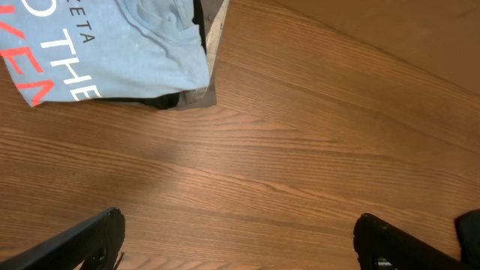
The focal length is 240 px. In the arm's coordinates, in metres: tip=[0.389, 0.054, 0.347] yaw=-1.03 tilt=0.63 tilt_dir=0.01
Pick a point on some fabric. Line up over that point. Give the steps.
Fabric: at (88, 49)
Going straight down, the gripper lands at: (170, 168)
Offset right in the image ≈ -0.109 m
Offset up in the image ≈ 0.153 m
Image right, in the arm's axes = (cos(yaw), sin(yaw)) = (cos(-1.03), sin(-1.03)) = (0.515, -0.857)
Image up, in the arm's axes = (-sin(yaw), cos(yaw)) = (0.857, 0.515)
Move = offset right × image right + offset up × image up = -0.109 × (0.515, -0.857) + 0.153 × (0.857, 0.515) = (0.075, 0.172) m
Goal = tip + move = (0.389, 0.054) + (0.075, 0.172) = (0.464, 0.226) m
Length of the move = √(0.075² + 0.172²) = 0.188 m
Lined up before the move (within 0.02 m)? 0.188 ≥ 0.02, so no
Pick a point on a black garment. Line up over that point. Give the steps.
Black garment: at (166, 101)
Going straight down, the gripper lands at: (170, 168)
Offset right in the image ≈ -0.013 m
Offset up in the image ≈ 0.106 m
Image right, in the arm's axes = (cos(yaw), sin(yaw)) = (cos(-1.03), sin(-1.03)) = (0.515, -0.857)
Image up, in the arm's axes = (-sin(yaw), cos(yaw)) = (0.857, 0.515)
Move = offset right × image right + offset up × image up = -0.013 × (0.515, -0.857) + 0.106 × (0.857, 0.515) = (0.084, 0.066) m
Goal = tip + move = (0.389, 0.054) + (0.084, 0.066) = (0.473, 0.120) m
Length of the move = √(0.084² + 0.066²) = 0.107 m
Lined up before the move (within 0.02 m)? 0.107 ≥ 0.02, so no
